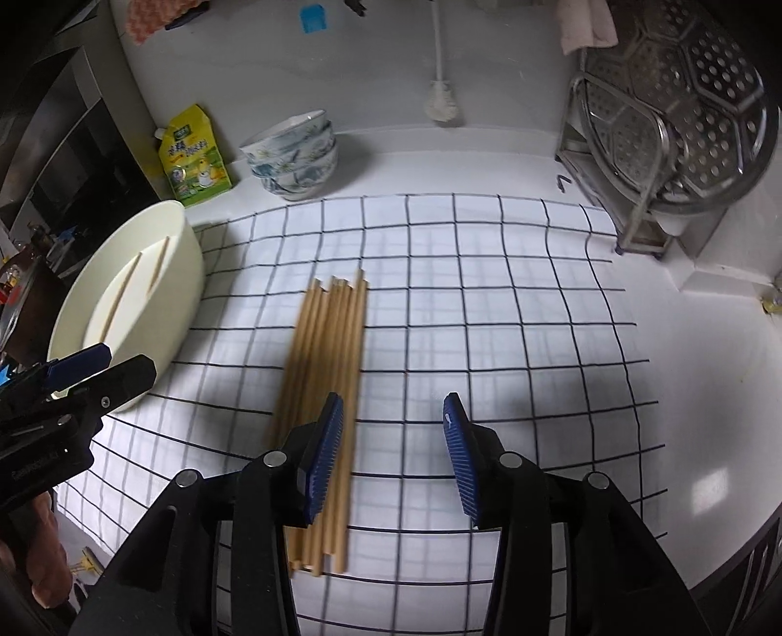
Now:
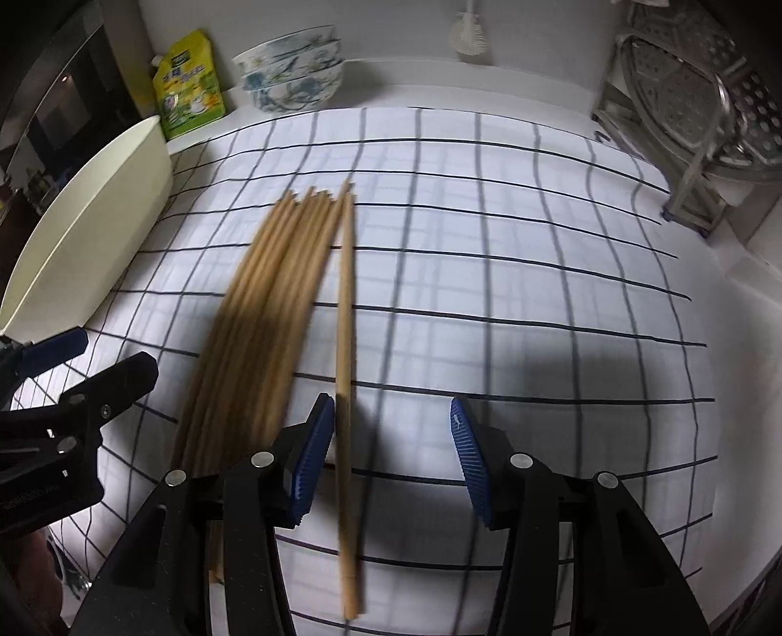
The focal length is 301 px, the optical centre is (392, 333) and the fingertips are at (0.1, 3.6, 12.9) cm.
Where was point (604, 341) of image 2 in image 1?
[554, 374]
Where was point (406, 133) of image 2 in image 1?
[399, 219]
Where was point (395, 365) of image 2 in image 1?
[410, 407]
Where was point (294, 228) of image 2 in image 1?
[327, 314]
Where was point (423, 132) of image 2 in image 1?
[411, 217]
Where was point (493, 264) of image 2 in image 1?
[471, 330]
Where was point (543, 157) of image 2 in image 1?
[508, 227]
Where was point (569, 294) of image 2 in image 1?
[526, 344]
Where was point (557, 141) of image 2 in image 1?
[518, 212]
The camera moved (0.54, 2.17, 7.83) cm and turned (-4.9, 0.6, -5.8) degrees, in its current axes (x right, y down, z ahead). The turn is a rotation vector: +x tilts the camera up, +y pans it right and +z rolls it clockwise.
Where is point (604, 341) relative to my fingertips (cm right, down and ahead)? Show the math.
In image 1: (554, 374)
Lens distortion: too large to triangulate
Estimated depth ≈ 13.3 cm
Right of the camera ≈ 11.4 cm
Down from the camera ≈ 0.4 cm
From the fingertips = (right, down, depth) - fingertips = (11.4, 0.4, 13.3) - (0.1, 3.6, 12.9) = (11.3, -3.2, 0.4) cm
Would closing now pinch that exact spot? no
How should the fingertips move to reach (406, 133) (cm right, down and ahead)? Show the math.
In image 1: (399, 219)
Lens distortion: too large to triangulate
Estimated depth ≈ 20.4 cm
Right of the camera ≈ 1.1 cm
Down from the camera ≈ -16.2 cm
From the fingertips = (right, down, depth) - fingertips = (1.1, -16.2, 20.4) - (0.1, 3.6, 12.9) = (1.0, -19.8, 7.5) cm
Would closing now pinch that exact spot? no
